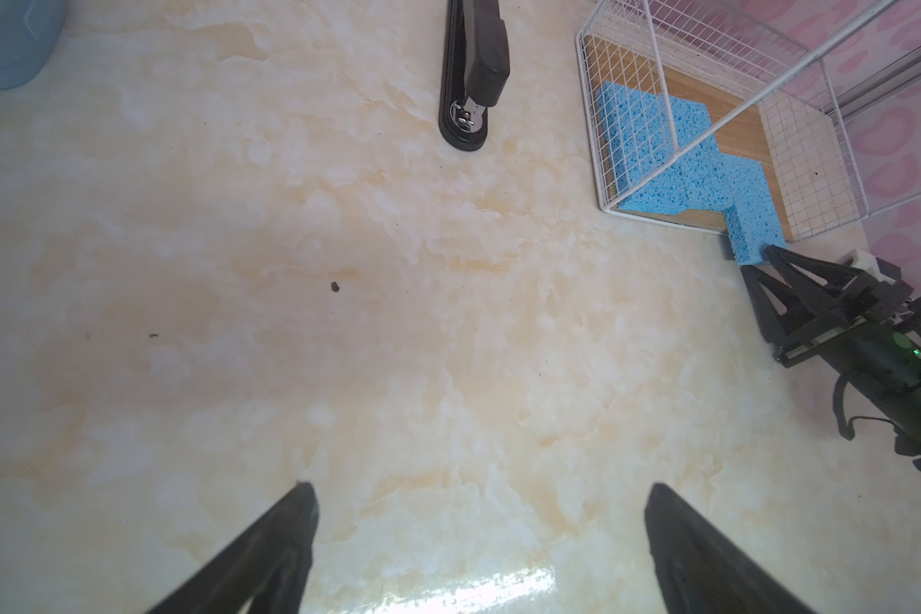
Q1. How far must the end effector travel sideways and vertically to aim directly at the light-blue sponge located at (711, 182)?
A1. Right 25.2 cm / up 3.4 cm

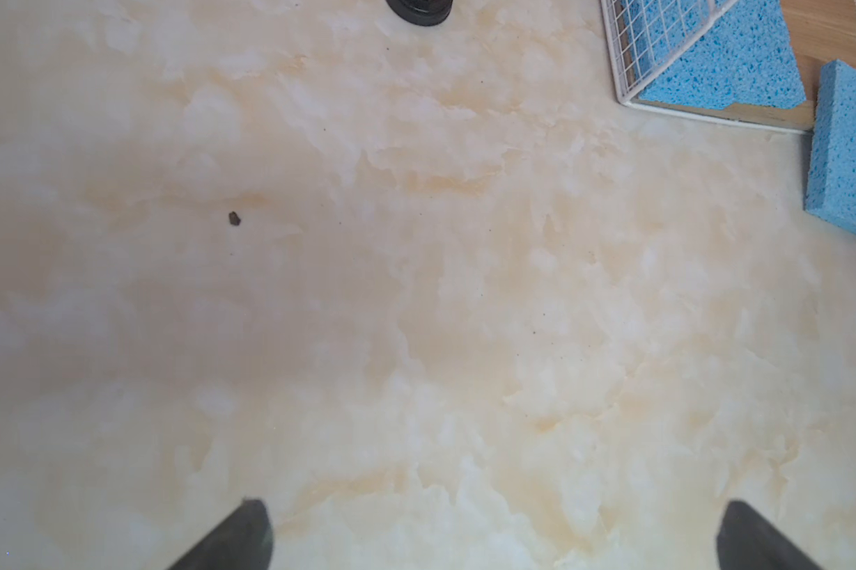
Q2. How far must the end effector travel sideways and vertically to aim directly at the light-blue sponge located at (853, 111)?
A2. Right 30.1 cm / up 1.8 cm

